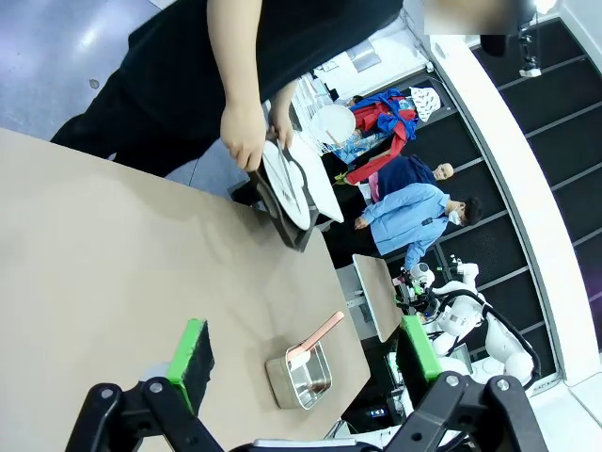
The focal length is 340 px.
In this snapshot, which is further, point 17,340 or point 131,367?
point 131,367

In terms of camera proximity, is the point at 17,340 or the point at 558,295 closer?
the point at 17,340

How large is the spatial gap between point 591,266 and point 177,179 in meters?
3.391

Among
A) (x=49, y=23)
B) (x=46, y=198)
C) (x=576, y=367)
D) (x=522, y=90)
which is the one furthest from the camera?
(x=522, y=90)

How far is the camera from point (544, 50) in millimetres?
2478

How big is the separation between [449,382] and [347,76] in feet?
12.079

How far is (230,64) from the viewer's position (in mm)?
476

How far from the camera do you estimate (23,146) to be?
0.323m

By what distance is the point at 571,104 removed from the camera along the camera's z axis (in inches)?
92.94

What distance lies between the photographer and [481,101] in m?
2.762

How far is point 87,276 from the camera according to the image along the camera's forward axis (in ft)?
1.194

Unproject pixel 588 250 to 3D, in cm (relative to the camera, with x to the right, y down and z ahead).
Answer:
(255.1, 16.5, 225.1)

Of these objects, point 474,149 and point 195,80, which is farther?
point 474,149

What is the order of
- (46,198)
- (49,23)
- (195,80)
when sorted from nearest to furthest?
1. (46,198)
2. (195,80)
3. (49,23)

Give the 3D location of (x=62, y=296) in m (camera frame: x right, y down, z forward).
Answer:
(-0.272, 0.074, 0.320)

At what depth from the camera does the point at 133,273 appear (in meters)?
0.435

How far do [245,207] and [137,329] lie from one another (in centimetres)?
46.6

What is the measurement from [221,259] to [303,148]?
3.453 feet

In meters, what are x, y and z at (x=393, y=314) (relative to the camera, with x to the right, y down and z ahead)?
(0.683, 0.605, 2.394)

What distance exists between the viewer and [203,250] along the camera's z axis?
604 millimetres

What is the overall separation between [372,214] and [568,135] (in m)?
2.181

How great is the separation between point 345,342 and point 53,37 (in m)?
2.054

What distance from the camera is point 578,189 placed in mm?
2330
